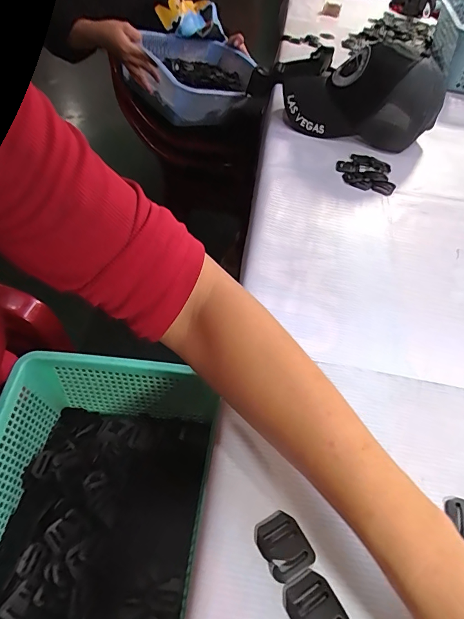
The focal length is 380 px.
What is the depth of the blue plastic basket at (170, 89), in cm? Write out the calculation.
Opposite edges: (122, 67), (256, 66)
Actual span ≈ 31.4 cm
Span in pixels = √((256 − 122)² + (67 − 66)²) = 134 px
Distance from the camera = focal length × actual span ÷ span in pixels = 380 × 31.4 ÷ 134 = 89.0 cm
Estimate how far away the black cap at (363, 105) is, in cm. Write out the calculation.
Opposite edges: (283, 82), (439, 113)
Actual span ≈ 26.6 cm
Span in pixels = √((439 − 283)² + (113 − 82)²) = 159 px
Distance from the camera = focal length × actual span ÷ span in pixels = 380 × 26.6 ÷ 159 = 63.6 cm
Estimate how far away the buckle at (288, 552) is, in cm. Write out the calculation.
Opposite edges: (266, 518), (299, 574)
Actual span ≈ 4.3 cm
Span in pixels = √((299 − 266)² + (574 − 518)²) = 65 px
Distance from the camera = focal length × actual span ÷ span in pixels = 380 × 4.3 ÷ 65 = 25.1 cm
